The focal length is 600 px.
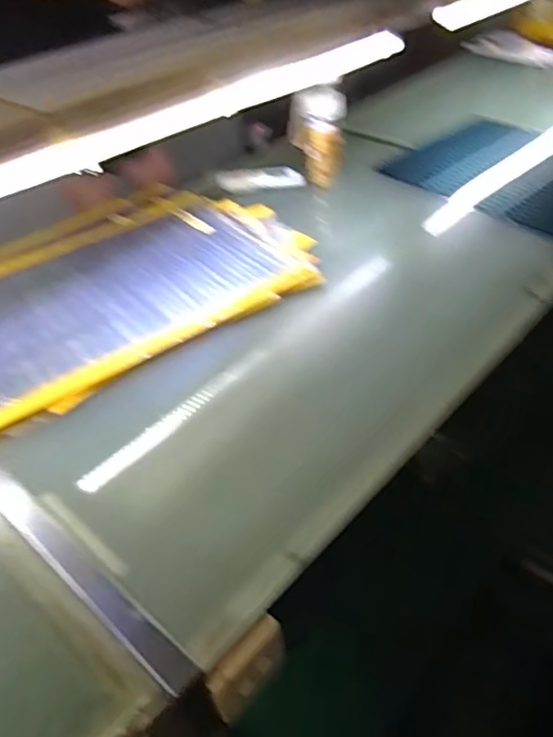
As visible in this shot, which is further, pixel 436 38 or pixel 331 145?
pixel 436 38

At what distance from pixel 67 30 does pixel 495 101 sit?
1310 mm

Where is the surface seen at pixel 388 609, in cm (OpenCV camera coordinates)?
(18.3, 38.7, 96.9)

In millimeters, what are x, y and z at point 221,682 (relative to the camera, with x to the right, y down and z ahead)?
(-49, 293, 579)

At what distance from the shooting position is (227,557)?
2.407 ft

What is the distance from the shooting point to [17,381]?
847 mm

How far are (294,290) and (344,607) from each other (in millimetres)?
514

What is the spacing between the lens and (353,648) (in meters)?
0.945

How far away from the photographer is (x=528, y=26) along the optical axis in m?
1.879

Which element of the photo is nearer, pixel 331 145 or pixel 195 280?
pixel 195 280

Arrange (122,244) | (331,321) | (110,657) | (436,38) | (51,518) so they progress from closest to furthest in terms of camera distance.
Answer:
(110,657) → (51,518) → (122,244) → (331,321) → (436,38)

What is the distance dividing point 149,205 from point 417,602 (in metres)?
0.892

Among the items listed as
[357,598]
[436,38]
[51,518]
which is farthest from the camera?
[436,38]

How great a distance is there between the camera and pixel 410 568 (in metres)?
0.999

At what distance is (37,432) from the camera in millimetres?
802

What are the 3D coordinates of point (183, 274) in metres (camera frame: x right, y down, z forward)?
(-0.151, -0.159, 1.006)

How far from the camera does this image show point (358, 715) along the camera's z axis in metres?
0.905

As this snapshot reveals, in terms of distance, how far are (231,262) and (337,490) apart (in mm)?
499

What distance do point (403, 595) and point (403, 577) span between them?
0.030 metres

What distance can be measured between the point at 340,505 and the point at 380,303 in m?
0.764

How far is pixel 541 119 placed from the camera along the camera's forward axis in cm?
187.3

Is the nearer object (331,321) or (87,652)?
(87,652)

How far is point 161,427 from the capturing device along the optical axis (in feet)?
3.671
